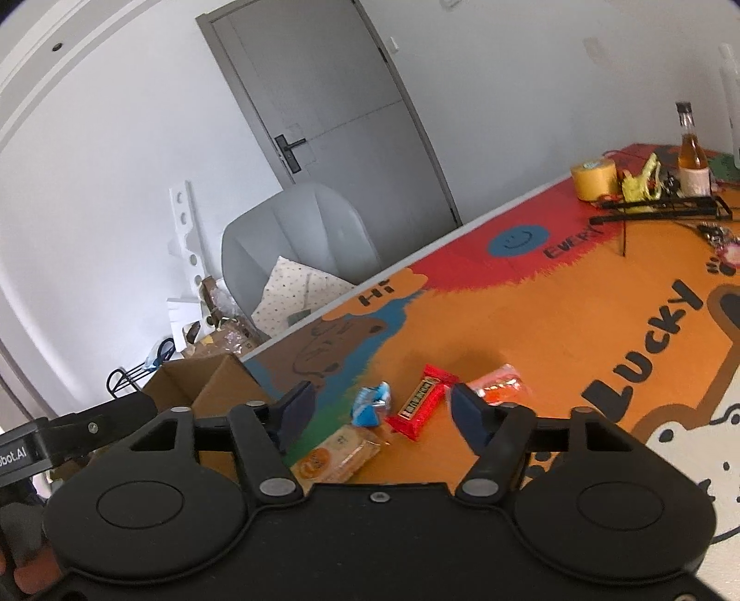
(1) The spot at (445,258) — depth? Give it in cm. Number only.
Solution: 51.6
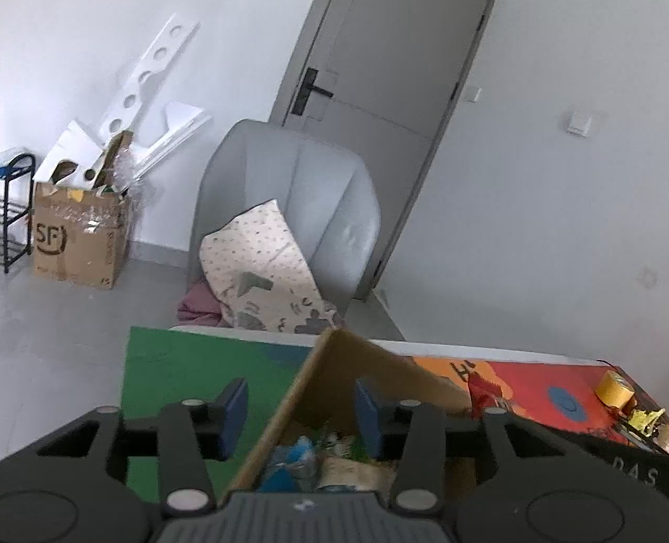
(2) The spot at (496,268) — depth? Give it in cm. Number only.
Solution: 150.0
